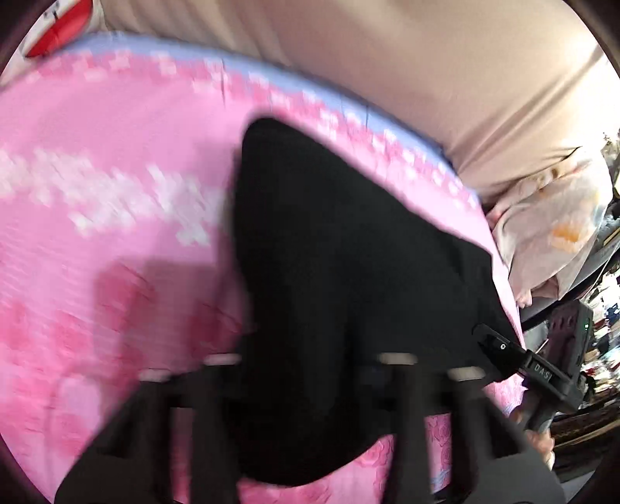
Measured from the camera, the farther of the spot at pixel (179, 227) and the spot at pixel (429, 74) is the spot at pixel (429, 74).
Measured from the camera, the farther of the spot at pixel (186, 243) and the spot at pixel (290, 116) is the spot at pixel (290, 116).
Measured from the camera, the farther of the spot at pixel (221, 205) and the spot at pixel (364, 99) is the spot at pixel (364, 99).
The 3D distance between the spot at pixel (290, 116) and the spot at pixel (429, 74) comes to 285 millimeters.
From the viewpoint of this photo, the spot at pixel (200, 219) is 156 millimeters away.
